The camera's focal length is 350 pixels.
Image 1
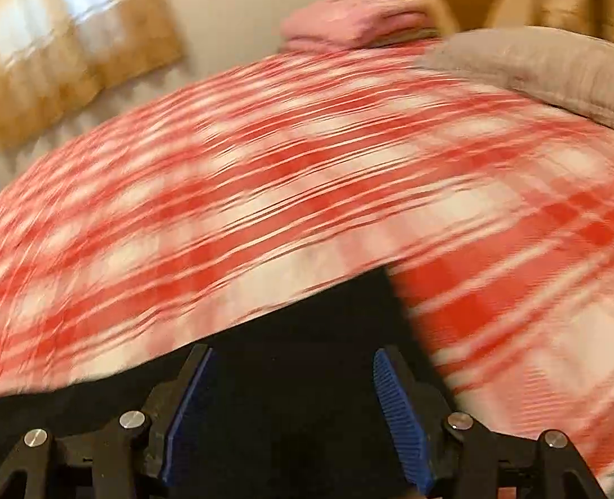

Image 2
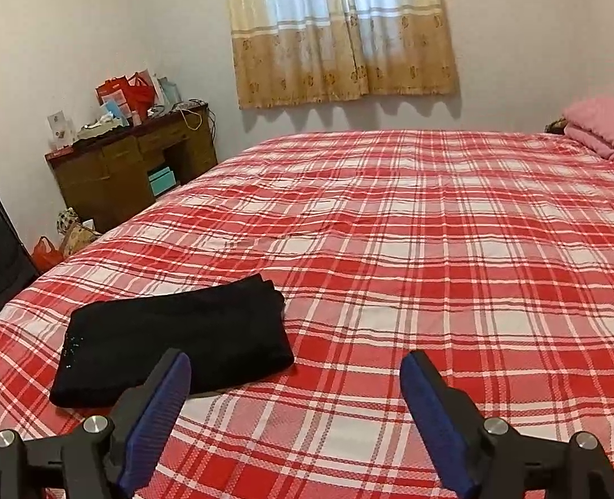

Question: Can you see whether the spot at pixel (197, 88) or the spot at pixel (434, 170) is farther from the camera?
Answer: The spot at pixel (197, 88).

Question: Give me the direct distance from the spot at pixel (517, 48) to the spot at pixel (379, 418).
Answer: 241.1 centimetres.

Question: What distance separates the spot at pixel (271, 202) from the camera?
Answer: 79.9 centimetres.

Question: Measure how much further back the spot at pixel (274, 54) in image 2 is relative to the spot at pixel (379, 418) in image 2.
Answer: 189.2 centimetres.

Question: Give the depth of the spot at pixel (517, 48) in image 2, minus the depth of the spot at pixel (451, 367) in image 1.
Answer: 151.0 centimetres.

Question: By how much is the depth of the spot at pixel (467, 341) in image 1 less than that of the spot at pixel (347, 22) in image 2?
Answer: 173.5 centimetres.

